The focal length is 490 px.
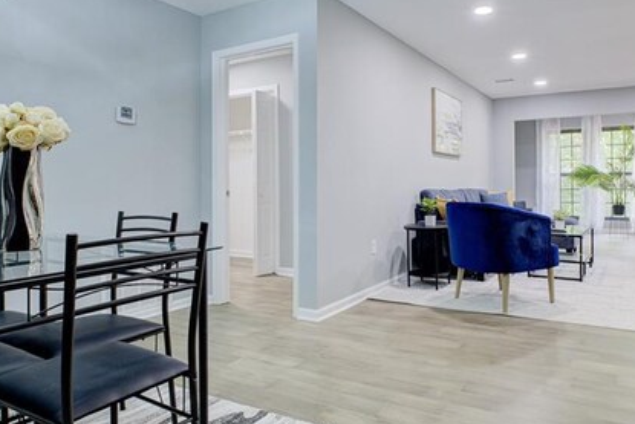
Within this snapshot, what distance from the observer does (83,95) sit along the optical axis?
3.59m

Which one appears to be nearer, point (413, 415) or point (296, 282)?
point (413, 415)

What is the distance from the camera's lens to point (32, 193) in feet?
6.41

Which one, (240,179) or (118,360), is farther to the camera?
(240,179)

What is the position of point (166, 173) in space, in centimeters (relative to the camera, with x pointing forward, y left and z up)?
(414, 122, 30)

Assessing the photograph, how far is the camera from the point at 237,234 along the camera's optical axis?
23.1 feet

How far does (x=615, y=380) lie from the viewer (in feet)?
7.42

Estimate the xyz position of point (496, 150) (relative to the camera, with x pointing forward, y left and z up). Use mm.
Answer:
(8574, -3225, 1094)

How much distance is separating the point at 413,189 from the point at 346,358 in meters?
2.94

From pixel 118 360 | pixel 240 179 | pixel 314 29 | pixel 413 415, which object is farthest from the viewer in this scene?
pixel 240 179

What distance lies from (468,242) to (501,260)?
0.30 metres

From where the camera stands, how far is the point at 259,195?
19.5ft

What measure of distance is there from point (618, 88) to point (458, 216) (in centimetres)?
547

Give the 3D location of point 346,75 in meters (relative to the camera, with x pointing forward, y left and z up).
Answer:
(4.14, -0.25, 1.13)

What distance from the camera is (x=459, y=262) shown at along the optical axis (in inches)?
155

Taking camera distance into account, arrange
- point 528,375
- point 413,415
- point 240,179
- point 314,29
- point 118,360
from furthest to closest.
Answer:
point 240,179
point 314,29
point 528,375
point 413,415
point 118,360

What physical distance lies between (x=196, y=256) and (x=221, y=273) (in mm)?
2894

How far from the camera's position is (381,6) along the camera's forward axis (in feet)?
13.8

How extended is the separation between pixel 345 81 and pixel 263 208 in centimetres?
231

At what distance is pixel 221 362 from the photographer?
279cm

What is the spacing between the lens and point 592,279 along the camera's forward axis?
15.9ft

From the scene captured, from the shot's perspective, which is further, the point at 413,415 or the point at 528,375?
the point at 528,375

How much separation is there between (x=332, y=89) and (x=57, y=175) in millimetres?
2045
